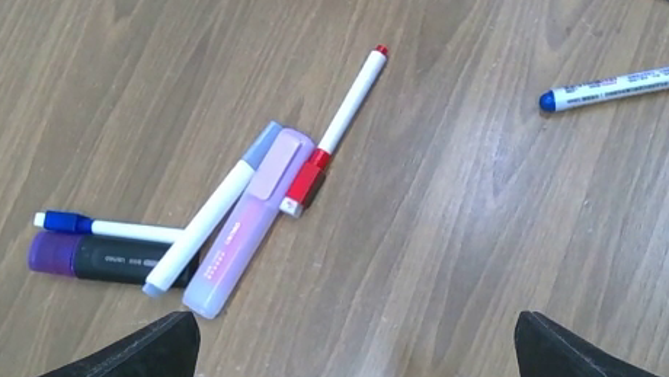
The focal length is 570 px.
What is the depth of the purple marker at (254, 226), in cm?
32.0
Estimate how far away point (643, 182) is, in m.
0.30
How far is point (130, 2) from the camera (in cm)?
38.5
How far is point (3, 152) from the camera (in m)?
0.38
